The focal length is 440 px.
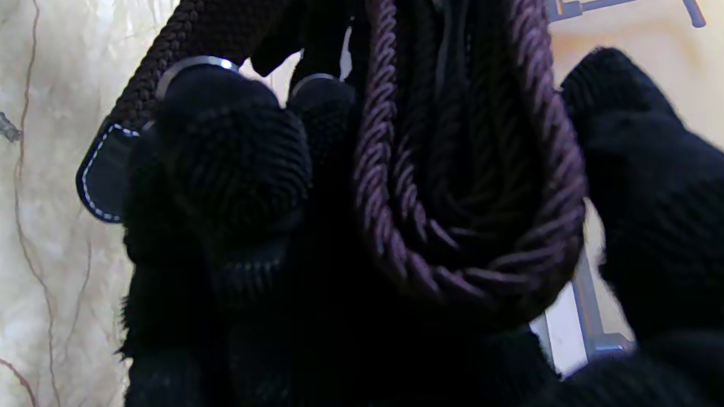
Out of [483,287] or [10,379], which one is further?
[10,379]

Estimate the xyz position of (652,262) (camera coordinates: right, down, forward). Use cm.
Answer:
(4.1, 0.8, 6.0)

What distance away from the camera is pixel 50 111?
0.24 metres

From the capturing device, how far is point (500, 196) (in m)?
0.07

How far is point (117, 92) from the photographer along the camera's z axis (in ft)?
0.93

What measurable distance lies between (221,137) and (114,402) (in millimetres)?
260

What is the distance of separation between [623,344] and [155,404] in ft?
1.20

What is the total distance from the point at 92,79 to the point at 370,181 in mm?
257

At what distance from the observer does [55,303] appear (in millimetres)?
235

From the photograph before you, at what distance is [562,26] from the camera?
45.7cm

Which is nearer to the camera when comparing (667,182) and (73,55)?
(667,182)

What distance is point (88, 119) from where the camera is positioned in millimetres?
262

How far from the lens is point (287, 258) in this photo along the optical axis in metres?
0.08

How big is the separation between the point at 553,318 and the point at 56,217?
0.35 metres

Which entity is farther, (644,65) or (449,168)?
(644,65)

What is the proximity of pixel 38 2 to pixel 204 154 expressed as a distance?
0.804 feet

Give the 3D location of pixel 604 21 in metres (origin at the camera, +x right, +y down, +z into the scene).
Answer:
(0.258, -0.193, 0.440)

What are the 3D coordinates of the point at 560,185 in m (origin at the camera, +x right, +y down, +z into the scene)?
(0.031, -0.003, 0.068)

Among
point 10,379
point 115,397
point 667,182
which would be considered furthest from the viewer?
point 115,397

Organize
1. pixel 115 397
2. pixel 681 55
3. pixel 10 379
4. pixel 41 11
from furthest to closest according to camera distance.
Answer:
1. pixel 681 55
2. pixel 115 397
3. pixel 41 11
4. pixel 10 379

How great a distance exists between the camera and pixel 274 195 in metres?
0.07

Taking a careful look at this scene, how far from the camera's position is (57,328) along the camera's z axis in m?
0.23

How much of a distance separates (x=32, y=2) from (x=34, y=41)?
2.1cm
